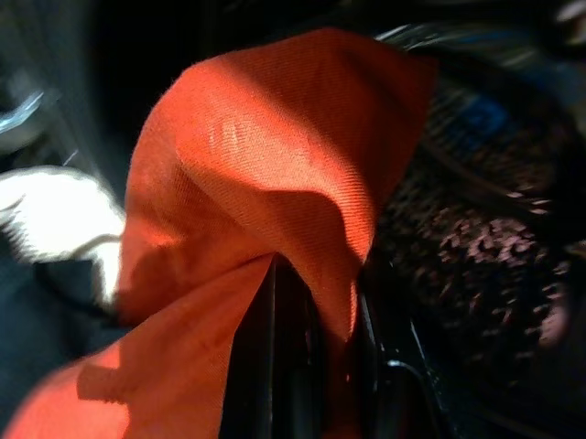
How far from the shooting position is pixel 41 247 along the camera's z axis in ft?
0.709

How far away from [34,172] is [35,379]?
0.118 meters

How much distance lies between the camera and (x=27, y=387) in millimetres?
173

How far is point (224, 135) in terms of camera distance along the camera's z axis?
9.3 cm

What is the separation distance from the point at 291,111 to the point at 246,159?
0.056ft

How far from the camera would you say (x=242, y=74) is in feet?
0.302

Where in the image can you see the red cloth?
(265,211)

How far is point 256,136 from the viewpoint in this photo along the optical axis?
0.093 m

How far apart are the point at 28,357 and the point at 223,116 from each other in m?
0.173

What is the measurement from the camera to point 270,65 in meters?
0.091

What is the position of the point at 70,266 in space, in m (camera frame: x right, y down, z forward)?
(-0.130, 0.029, 0.209)

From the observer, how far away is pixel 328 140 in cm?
9.0

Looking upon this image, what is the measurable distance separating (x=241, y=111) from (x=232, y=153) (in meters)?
0.011

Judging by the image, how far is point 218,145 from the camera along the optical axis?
0.093m

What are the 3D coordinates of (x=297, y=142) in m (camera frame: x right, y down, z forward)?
(0.001, -0.019, 0.091)
